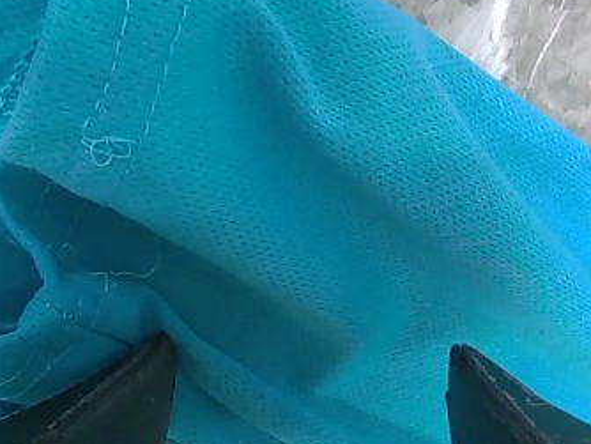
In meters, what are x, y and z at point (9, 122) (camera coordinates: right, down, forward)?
(-0.048, -0.016, 0.120)

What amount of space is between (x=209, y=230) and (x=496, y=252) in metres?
0.07

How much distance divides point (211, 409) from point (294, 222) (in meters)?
0.05

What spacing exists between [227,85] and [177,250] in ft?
0.11

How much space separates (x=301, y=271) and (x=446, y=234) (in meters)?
0.03

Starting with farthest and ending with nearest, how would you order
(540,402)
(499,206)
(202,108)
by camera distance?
(499,206) → (202,108) → (540,402)

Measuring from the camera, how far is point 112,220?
133 millimetres

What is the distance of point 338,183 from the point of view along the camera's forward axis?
0.457 feet

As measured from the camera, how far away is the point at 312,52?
0.426ft

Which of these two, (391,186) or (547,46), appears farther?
(547,46)

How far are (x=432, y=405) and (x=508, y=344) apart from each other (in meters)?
0.03

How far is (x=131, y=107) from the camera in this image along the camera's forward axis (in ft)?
0.40

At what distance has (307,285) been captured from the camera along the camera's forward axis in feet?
0.47

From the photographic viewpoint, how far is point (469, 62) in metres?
0.15

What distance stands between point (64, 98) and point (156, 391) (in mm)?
57

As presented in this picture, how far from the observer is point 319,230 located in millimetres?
142

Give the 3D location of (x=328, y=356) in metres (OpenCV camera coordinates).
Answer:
(0.007, 0.030, 0.153)

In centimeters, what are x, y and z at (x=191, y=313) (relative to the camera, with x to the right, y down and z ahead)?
(-2.1, 1.9, 14.4)

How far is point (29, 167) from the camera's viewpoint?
12.3 centimetres

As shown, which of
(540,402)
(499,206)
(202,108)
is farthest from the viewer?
(499,206)

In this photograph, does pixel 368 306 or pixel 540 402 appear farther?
pixel 368 306

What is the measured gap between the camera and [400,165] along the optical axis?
0.458 feet

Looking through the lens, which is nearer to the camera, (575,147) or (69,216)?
(69,216)
